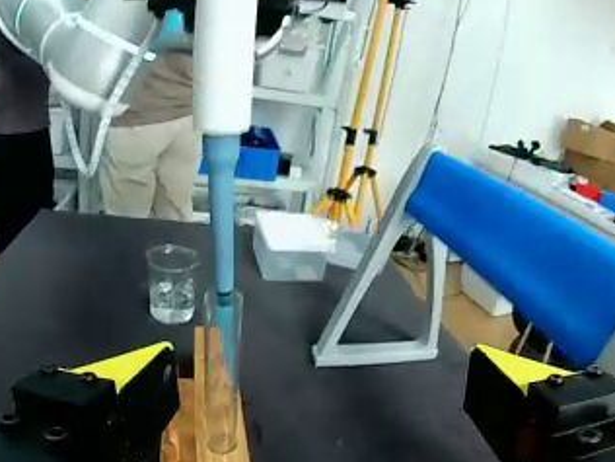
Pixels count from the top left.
How far does the surface at (394, 365) sit from the surface at (215, 149)?
Answer: approx. 41.0cm
How far does the blue roll at (542, 264) sit from the surface at (384, 154)?
Answer: approx. 246.1cm
How far does the surface at (520, 154) sit from the surface at (339, 78)?
Answer: approx. 115.1cm
How far does the surface at (355, 437) sit from the surface at (411, 431)?
Answer: approx. 6.3cm
